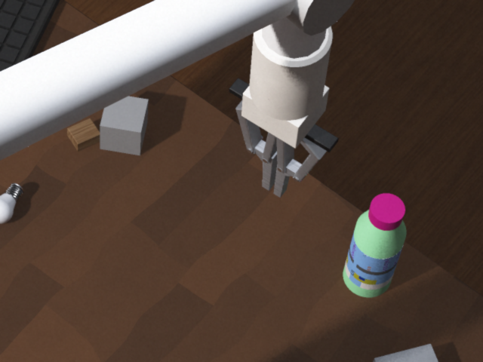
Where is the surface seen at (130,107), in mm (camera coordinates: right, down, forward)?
(-105, -70, 1416)

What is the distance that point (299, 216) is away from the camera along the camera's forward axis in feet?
4.630

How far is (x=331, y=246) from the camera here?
1.396 metres

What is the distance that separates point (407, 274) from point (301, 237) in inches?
4.09

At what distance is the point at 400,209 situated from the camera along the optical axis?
1281mm

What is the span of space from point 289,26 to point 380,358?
0.419m

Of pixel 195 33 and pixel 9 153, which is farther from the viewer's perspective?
pixel 195 33

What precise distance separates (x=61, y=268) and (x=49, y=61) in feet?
1.787

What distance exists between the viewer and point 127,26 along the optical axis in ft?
2.865

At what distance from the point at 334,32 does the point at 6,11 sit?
112.8 cm

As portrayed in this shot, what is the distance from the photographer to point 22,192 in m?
1.387

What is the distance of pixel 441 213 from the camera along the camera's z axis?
236.9 cm

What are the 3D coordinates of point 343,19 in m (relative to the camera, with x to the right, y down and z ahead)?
(0.176, -0.277, 2.566)

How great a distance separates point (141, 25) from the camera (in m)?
0.876

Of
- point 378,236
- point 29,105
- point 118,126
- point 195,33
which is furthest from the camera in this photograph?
point 118,126

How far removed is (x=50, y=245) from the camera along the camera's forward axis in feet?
4.506

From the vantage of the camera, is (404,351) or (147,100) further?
(147,100)
